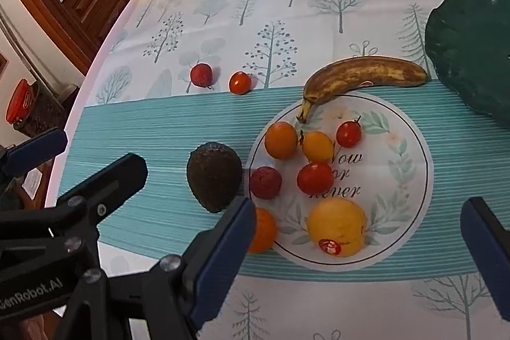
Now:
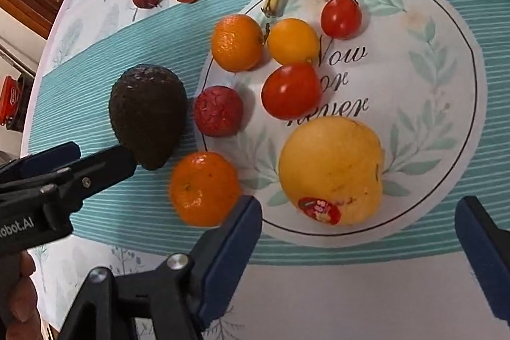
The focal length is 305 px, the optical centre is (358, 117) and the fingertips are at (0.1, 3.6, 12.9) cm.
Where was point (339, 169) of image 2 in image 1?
[342, 226]
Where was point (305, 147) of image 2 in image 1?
[324, 211]
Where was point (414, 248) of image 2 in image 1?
[380, 276]
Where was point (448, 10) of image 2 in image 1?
[417, 133]
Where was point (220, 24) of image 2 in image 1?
[271, 126]
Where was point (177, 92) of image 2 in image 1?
[237, 165]
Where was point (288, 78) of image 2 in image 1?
[314, 171]
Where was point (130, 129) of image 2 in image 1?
[205, 185]
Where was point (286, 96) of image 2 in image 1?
[311, 181]
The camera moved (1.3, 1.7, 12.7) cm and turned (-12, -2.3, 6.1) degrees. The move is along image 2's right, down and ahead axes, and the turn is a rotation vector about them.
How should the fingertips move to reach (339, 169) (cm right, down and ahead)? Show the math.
In image 1: (342, 226)
Lens distortion: small
With the camera's turn undone = (342, 226) rotated by (12, 2.3, -6.1) degrees = (363, 158)
Disparity in x = 363 − 339 = 24 px
Pixels from centre = 363 − 358 = 5 px
Depth = (focal length × move right − pixels from centre × move ahead) / disparity = (305 × 1.3 − 5 × 12.7) / 24 = (396.5 − 63.5) / 24 = 333 / 24 = 13.9 cm
Right of the camera = (x − centre x) × depth / focal length = (339 − 358) × 13.9 / 305 = -0.9 cm
Down from the camera = (y − centre y) × depth / focal length = (169 − 117) × 13.9 / 305 = 2.4 cm
From the fingertips = (right, down, depth) − fingertips = (-0.9, 2.4, 13.9) − (0.1, 3.6, 12.9) = (-1.0, -1.2, 1.0) cm
Between the fingers? maybe
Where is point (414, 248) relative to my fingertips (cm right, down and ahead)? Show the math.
In image 1: (380, 276)
Lens distortion: too large to triangulate
Estimated depth ≈ 15.6 cm
Right of the camera ≈ 3.1 cm
Down from the camera ≈ 7.3 cm
From the fingertips = (right, down, depth) − fingertips = (3.1, 7.3, 15.6) − (0.1, 3.6, 12.9) = (3.0, 3.7, 2.7) cm
Between the fingers? no
